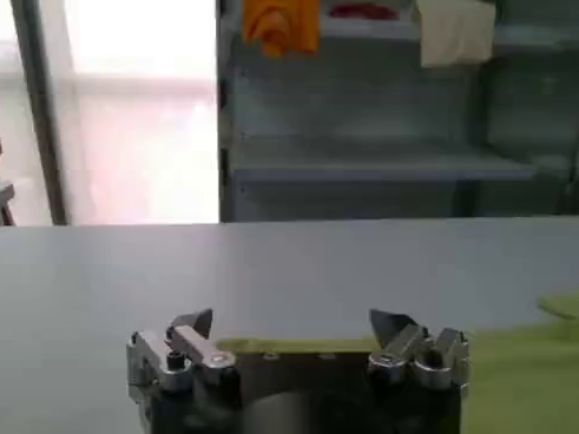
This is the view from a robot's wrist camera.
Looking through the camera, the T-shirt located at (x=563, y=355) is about 29 centimetres away.
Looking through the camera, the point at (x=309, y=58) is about 131 centimetres away.
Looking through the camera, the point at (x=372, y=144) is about 134 centimetres away.
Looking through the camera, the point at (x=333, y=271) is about 40 centimetres away.
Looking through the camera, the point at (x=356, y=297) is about 36 centimetres away.
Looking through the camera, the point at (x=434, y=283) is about 39 centimetres away.
